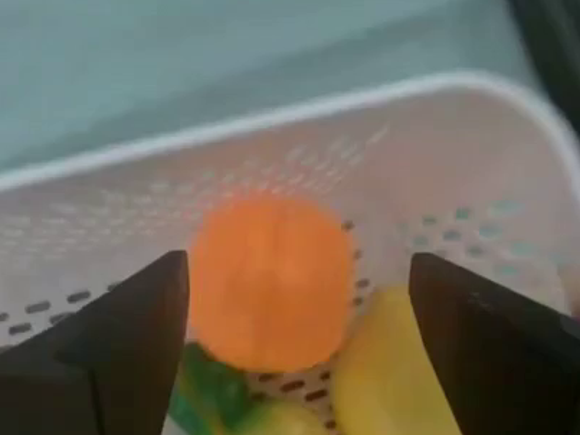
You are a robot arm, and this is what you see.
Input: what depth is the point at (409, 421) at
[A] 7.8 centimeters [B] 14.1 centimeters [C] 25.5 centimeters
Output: [B]
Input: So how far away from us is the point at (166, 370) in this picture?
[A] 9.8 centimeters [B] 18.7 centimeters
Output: [A]
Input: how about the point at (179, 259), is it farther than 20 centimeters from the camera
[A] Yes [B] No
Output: [B]
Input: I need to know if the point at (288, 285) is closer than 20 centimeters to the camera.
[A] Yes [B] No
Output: [A]
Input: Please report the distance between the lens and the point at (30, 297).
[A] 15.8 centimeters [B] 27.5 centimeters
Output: [A]
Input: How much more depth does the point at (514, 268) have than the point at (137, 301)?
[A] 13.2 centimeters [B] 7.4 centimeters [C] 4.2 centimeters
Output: [C]
